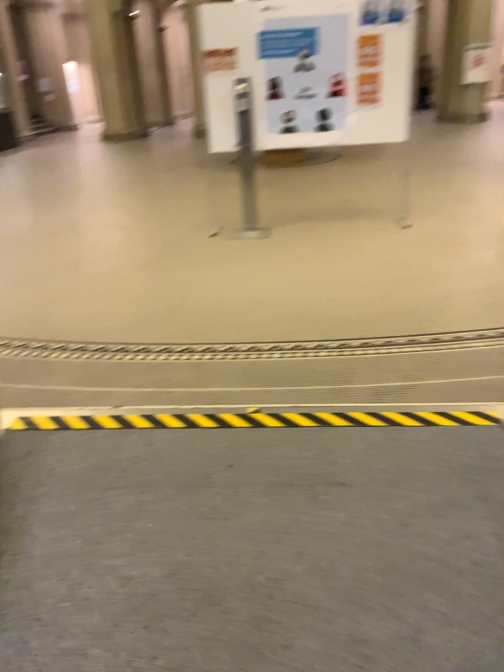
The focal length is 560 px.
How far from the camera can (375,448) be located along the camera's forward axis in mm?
2162

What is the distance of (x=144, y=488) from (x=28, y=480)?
1.50 ft

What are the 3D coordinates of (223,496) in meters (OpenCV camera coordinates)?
(-0.10, 0.59, 1.97)

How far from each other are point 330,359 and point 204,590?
150cm

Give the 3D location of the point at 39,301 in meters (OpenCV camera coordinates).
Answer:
(-1.48, -0.19, 3.90)

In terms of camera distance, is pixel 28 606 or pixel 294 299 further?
pixel 294 299

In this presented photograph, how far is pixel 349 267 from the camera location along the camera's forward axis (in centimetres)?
422

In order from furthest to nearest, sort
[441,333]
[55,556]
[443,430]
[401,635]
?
[441,333] → [443,430] → [55,556] → [401,635]

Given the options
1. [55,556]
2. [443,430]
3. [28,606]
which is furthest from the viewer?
[443,430]

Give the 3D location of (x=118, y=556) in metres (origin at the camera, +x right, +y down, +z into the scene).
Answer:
(-0.42, 0.71, 1.74)

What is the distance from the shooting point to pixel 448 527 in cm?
175

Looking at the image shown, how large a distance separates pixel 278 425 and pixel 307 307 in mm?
1319

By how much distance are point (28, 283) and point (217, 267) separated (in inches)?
57.2

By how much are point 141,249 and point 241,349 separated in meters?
2.25

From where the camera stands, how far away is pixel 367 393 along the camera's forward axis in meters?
2.54

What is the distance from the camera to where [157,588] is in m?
1.62

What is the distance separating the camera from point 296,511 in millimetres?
1866

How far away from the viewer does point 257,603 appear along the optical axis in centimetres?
155

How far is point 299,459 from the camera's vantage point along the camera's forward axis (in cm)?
213

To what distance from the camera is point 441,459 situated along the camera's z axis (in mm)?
2066

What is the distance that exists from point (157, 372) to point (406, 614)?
1.71 meters

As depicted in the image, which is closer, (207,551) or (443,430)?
(207,551)

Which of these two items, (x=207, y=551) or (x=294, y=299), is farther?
(x=294, y=299)
